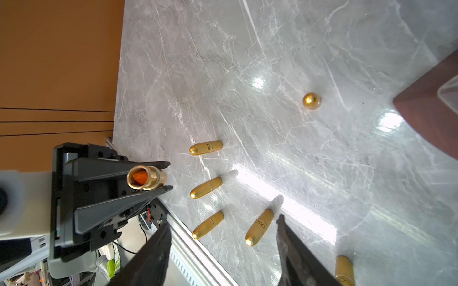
vertical aim offset for the orange stick near <141, 178>, gripper frame (cm; positive means down)	-0.7
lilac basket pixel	not in the image
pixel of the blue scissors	not found
